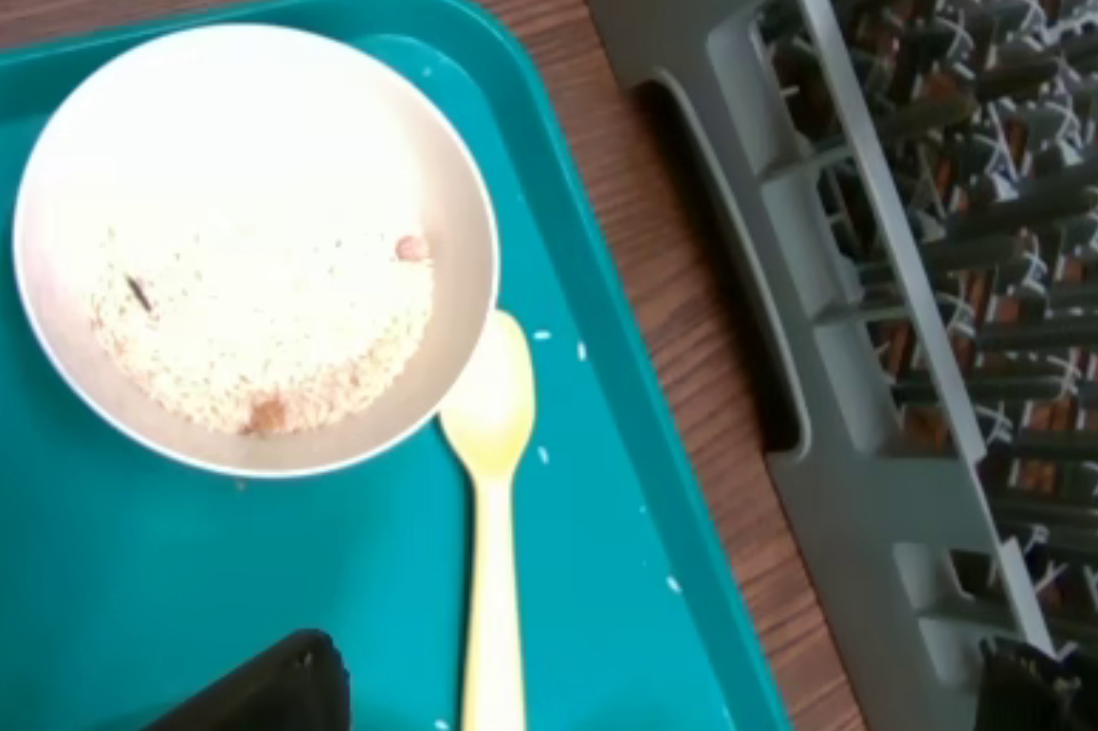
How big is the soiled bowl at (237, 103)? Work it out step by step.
Real span ≈ 12.0 cm
Opposite edges: (153, 448), (353, 49)
Apparent span = √((353 - 153)² + (448 - 49)²) = 446 px
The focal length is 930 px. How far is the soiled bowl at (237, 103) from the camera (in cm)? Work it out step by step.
Depth = focal length · real span / apparent span = 930 · 12.0 / 446 = 25.0 cm
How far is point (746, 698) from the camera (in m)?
0.355
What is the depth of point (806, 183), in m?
0.305
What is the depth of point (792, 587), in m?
0.380
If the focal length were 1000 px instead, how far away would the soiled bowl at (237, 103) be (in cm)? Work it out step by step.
Depth = focal length · real span / apparent span = 1000 · 12.0 / 446 = 26.9 cm
